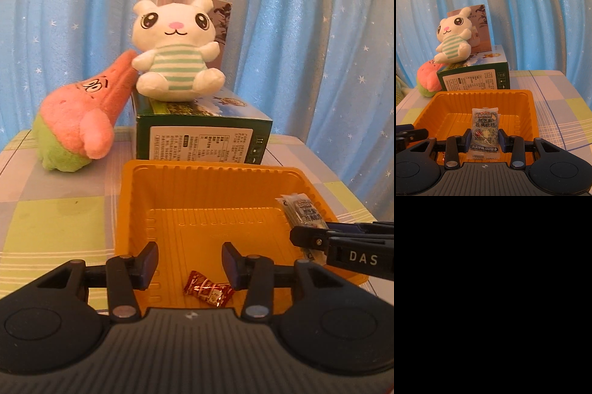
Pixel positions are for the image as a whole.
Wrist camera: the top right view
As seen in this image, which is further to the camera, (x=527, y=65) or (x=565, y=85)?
(x=527, y=65)

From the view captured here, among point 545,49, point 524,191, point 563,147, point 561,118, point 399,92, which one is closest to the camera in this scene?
point 524,191

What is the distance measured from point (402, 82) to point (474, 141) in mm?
1362

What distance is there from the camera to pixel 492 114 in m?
0.150

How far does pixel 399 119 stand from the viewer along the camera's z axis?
32.7cm

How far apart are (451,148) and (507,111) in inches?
9.10

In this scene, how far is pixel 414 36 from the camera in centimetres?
64.3

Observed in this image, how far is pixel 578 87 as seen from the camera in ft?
1.801

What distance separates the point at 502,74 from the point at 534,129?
0.537 ft

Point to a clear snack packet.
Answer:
(484, 131)

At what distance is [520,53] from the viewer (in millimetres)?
559

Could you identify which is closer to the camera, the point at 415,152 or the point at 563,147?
the point at 415,152

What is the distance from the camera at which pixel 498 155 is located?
0.120 m

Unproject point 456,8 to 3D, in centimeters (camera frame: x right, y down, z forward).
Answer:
(-18.8, -49.4, 45.1)

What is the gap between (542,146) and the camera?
0.073 meters

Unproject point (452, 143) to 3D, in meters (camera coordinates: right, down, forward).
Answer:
(-0.031, 0.035, 0.077)

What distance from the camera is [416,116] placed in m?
0.331

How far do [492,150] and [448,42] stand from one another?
11.47 inches
